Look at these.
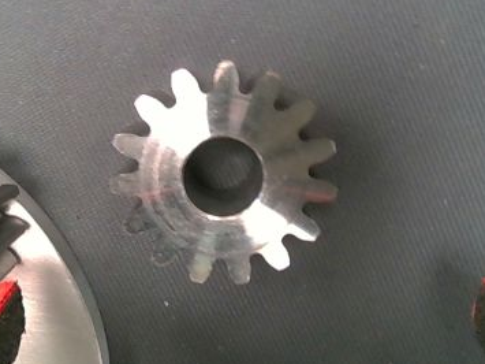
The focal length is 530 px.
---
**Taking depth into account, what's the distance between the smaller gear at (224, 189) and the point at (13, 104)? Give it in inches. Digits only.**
2.1

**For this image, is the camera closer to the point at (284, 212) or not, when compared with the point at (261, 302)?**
yes

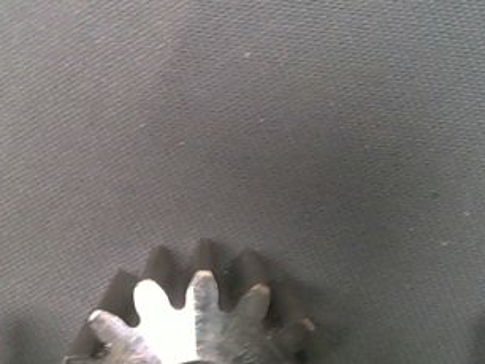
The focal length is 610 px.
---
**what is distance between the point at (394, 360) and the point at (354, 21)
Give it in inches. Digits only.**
2.5

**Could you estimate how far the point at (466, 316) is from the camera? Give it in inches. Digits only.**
4.6

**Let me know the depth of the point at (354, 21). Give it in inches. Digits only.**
4.3

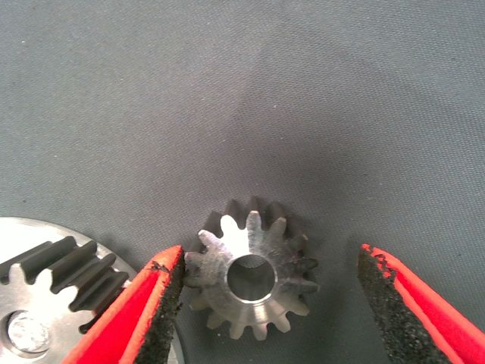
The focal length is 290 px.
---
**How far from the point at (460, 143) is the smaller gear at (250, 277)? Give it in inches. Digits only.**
3.7

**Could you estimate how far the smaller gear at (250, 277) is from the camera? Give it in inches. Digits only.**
4.2

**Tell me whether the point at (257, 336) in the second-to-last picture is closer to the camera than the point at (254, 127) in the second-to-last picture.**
yes

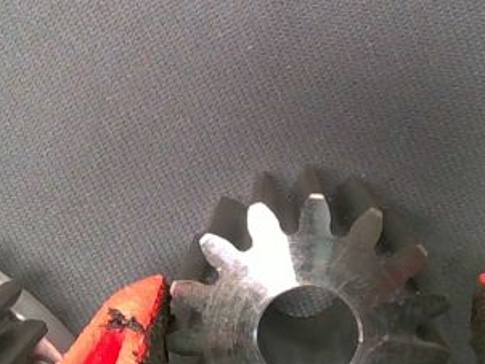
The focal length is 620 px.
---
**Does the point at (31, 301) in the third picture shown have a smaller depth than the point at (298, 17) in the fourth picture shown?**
yes

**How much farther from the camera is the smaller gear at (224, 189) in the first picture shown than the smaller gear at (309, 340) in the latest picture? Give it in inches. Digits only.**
0.9

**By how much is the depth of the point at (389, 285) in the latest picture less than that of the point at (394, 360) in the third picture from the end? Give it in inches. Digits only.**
1.2

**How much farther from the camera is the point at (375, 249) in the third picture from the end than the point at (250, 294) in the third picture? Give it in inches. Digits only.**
0.8

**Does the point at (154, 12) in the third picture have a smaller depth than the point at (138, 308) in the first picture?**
yes

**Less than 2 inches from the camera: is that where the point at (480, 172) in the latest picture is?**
no

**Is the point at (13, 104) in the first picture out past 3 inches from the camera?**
yes

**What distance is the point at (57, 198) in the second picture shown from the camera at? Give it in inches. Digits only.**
4.4

